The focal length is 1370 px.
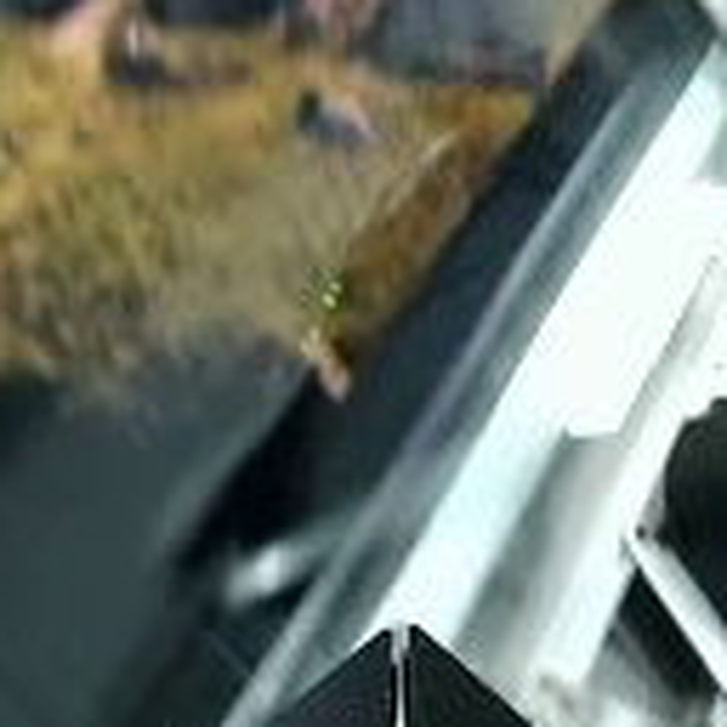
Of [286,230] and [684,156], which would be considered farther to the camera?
[684,156]

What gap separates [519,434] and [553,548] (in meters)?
0.067

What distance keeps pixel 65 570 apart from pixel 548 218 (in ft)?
1.135

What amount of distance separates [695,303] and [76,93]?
16.79 inches

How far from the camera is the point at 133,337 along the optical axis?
520 mm

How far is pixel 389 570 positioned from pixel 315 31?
0.241m

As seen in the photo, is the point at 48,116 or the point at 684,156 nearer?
the point at 48,116

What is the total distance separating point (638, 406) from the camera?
0.757 m

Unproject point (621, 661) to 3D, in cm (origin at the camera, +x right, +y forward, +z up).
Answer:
(13.8, 71.5, -15.9)

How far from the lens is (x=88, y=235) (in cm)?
51.2

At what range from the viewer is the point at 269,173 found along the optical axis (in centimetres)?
58.3

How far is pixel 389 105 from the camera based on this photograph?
2.109 ft

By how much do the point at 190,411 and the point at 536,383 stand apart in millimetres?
213

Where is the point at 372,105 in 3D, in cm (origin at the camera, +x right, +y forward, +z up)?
(0.4, 63.4, 11.8)

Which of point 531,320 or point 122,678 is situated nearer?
point 122,678

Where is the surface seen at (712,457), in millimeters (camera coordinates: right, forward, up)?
(183, 709, -49)

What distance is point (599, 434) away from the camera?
73.2 centimetres

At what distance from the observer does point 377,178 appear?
0.632 m

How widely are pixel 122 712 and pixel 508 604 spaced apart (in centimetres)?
23.0

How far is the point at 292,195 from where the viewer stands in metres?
0.588

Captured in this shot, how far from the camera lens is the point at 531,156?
2.356 ft
